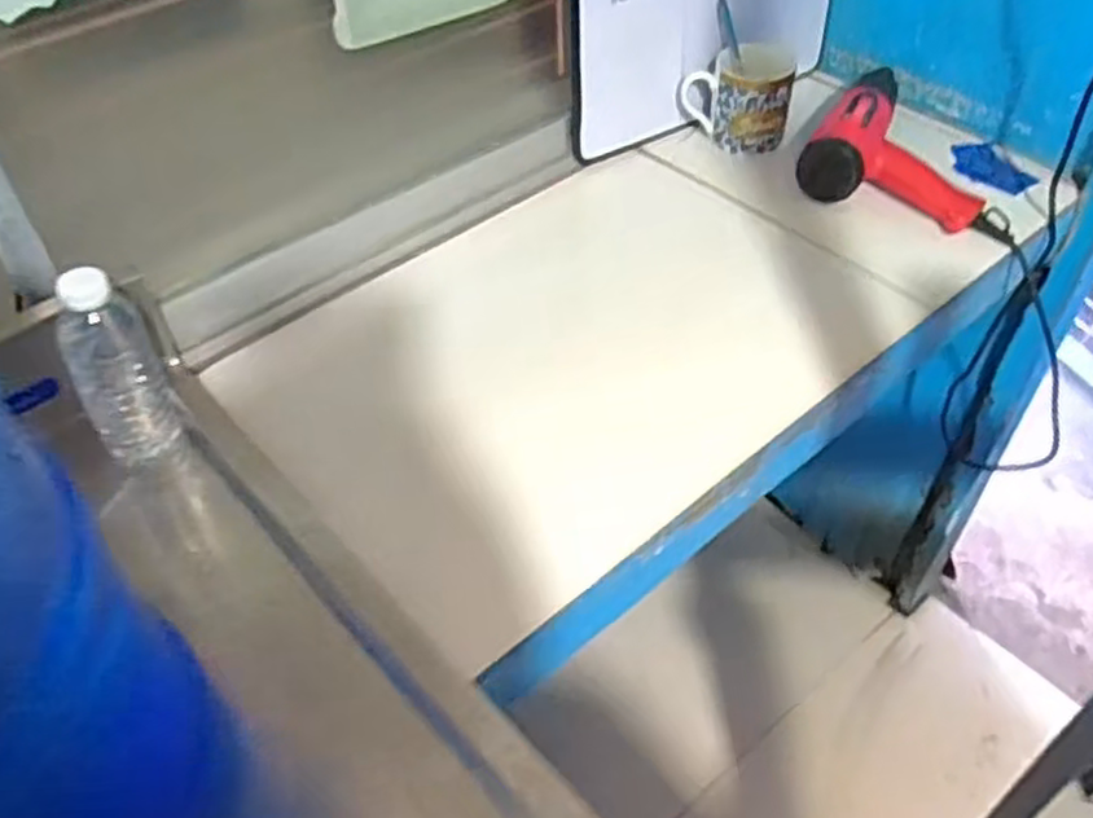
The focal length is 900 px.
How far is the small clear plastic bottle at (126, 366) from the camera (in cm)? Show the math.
Edge pixels: (67, 269), (155, 460)
True size ≈ 15.5 cm
Size in pixels = √((155 - 67)² + (460 - 269)²) = 210 px
Distance = focal length · true size / size in pixels = 900 · 15.5 / 210 = 66.4 cm
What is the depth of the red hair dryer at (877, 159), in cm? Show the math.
Edge pixels: (877, 67), (1012, 244)
True size ≈ 24.2 cm
Size in pixels = √((1012 - 877)² + (244 - 67)²) = 223 px
Distance = focal length · true size / size in pixels = 900 · 24.2 / 223 = 97.7 cm
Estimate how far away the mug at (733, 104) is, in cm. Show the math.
Edge pixels: (678, 95), (792, 95)
True size ≈ 13.4 cm
Size in pixels = 792 - 678 = 114 px
Distance = focal length · true size / size in pixels = 900 · 13.4 / 114 = 105.8 cm
